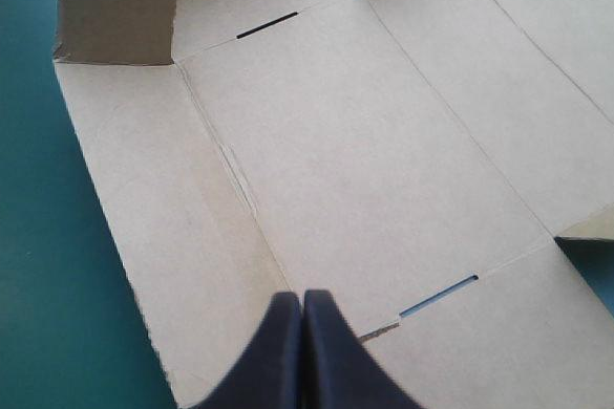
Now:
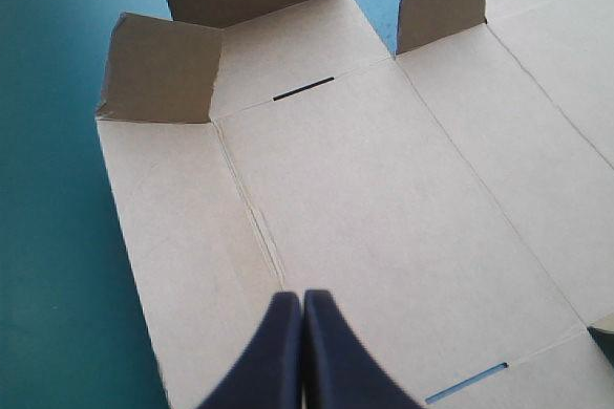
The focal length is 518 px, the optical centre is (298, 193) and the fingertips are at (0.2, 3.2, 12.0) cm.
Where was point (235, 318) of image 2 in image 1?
[209, 248]
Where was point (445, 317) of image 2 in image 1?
[417, 237]
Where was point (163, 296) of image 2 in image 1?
[135, 230]
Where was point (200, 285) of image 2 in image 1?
[173, 219]
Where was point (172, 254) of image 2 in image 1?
[142, 191]
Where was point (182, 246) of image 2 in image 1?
[151, 184]
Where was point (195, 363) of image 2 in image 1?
[172, 291]
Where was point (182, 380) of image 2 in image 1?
[159, 305]
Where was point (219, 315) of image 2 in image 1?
[194, 246]
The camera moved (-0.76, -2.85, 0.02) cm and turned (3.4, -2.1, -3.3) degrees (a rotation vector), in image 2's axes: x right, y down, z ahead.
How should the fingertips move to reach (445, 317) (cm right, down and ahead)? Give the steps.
In image 1: (417, 237)
Lens distortion: small
Without the rotation = (417, 237) rotated by (-3.4, 2.1, 3.3) degrees = (434, 276)
Parallax in y = 276 − 317 = -41 px
Pixels from centre = 276 − 193 = 83 px
Depth = (focal length × move down − pixels from centre × move ahead) / parallax = (518 × (-2.85) − 83 × 0.02) / (-41) = (-1476.3 − 1.66) / (-41) = -1477.96 / (-41) = 36.0 cm
Right of the camera = (x − centre x) × depth / focal length = (445 − 298) × 36.0 / 518 = 10.2 cm
Down from the camera = (y − centre y) × depth / focal length = (317 − 193) × 36.0 / 518 = 8.6 cm
From the fingertips = (right, down, depth) − fingertips = (10.2, 8.6, 36.0) − (0.2, 3.2, 12.0) = (10.0, 5.4, 24.0) cm
Between the fingers? no
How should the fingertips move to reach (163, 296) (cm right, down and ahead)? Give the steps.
In image 1: (135, 230)
Lens distortion: small
Without the rotation = (135, 230) rotated by (-3.4, 2.1, 3.3) degrees = (152, 252)
Parallax in y = 252 − 296 = -44 px
Pixels from centre = 252 − 193 = 59 px
Depth = (focal length × move down − pixels from centre × move ahead) / parallax = (518 × (-2.85) − 59 × 0.02) / (-44) = (-1476.3 − 1.18) / (-44) = -1477.48 / (-44) = 33.6 cm
Right of the camera = (x − centre x) × depth / focal length = (163 − 298) × 33.6 / 518 = -8.8 cm
Down from the camera = (y − centre y) × depth / focal length = (296 − 193) × 33.6 / 518 = 6.7 cm
From the fingertips = (right, down, depth) − fingertips = (-8.8, 6.7, 33.6) − (0.2, 3.2, 12.0) = (-9.0, 3.5, 21.6) cm
Between the fingers? no
